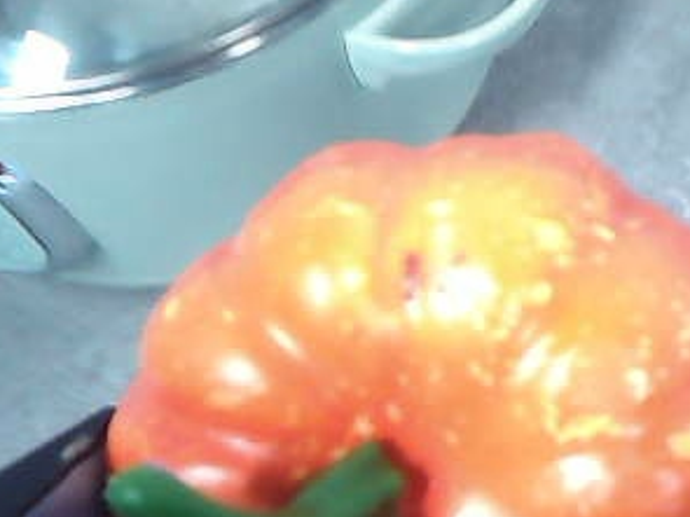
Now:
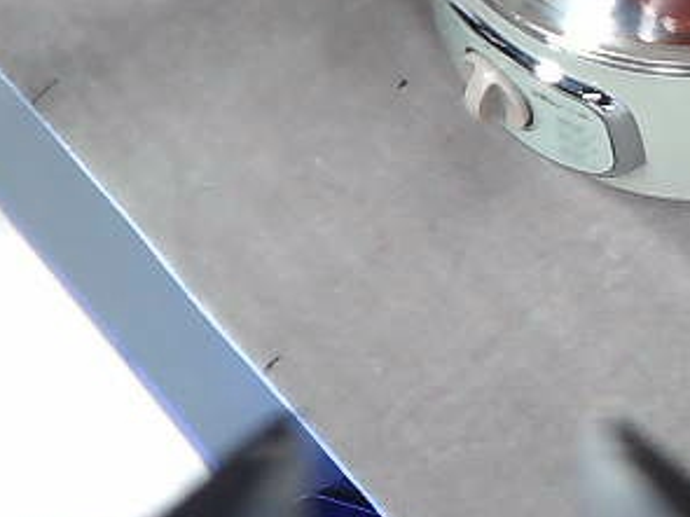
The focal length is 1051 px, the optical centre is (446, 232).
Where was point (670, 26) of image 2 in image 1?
hidden
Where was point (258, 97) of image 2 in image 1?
out of view
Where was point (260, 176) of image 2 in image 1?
out of view
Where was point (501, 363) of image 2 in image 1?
out of view
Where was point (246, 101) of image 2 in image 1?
out of view
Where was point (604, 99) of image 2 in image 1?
out of view
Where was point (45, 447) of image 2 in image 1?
out of view
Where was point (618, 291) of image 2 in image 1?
hidden
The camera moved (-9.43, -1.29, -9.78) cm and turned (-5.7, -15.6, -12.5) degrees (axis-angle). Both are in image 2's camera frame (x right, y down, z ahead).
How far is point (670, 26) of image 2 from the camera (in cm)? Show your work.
Same point in image 1: hidden, so can't triangulate
Estimated depth ≈ 49.5 cm
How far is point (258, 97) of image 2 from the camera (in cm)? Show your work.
Same point in image 1: out of view, so can't triangulate
Estimated depth ≈ 56.4 cm
